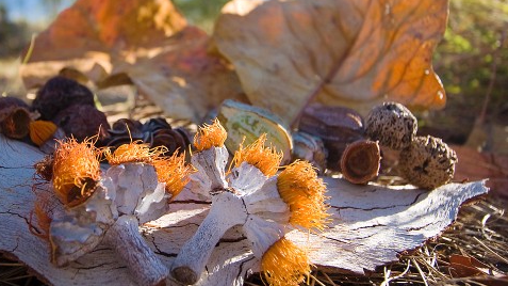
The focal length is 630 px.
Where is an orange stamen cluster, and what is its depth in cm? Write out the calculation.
Pixel: (304, 194)
Opposite edges: (291, 163), (316, 228)
Size in pixels = sqrt((316 - 291)^2 + (228 - 163)^2) = 70 px
Actual size: about 2.4 cm
Depth = focal length * actual size / size in pixels = 630 * 2.4 / 70 = 21.6 cm
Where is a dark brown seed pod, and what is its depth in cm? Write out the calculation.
Pixel: (332, 129)
Opposite edges: (304, 109), (354, 141)
Size in pixels = sqrt((354 - 304)^2 + (141 - 109)^2) = 59 px
Actual size: about 2.8 cm
Depth = focal length * actual size / size in pixels = 630 * 2.8 / 59 = 29.9 cm
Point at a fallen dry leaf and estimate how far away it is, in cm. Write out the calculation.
Pixel: (343, 40)
Opposite edges: (234, 65), (445, 14)
Size in pixels = sqrt((445 - 234)^2 + (65 - 14)^2) = 217 px
Actual size: about 12.4 cm
Depth = focal length * actual size / size in pixels = 630 * 12.4 / 217 = 36.0 cm
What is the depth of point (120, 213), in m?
0.208
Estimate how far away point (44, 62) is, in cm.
39.4
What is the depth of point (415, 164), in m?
0.278
